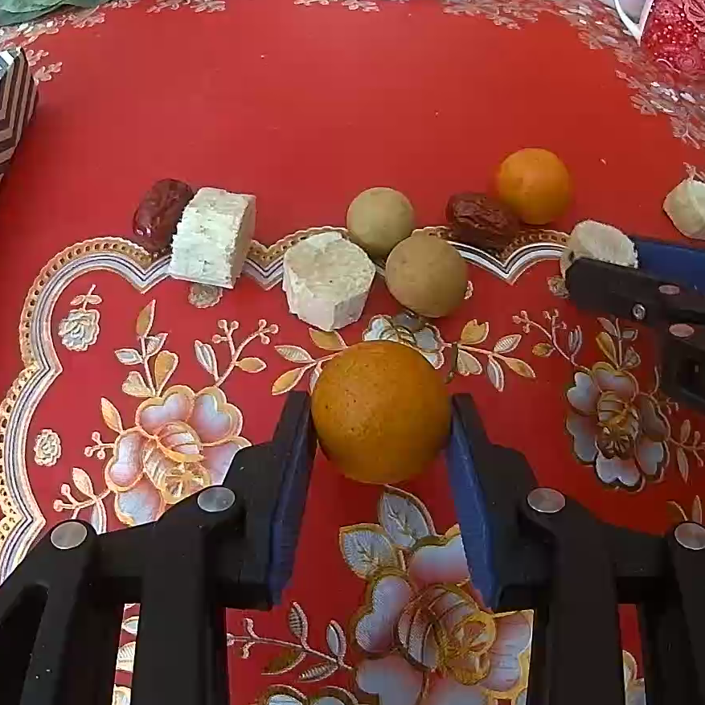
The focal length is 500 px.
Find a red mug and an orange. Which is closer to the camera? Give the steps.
Red mug: pixel (689, 22), depth ≈ 29.3 cm
Orange: pixel (381, 406), depth ≈ 10.1 cm
Depths: 10.1 < 29.3
Closer to the camera: orange
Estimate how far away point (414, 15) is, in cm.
30.7
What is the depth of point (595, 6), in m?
0.395
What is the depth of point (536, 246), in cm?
19.8
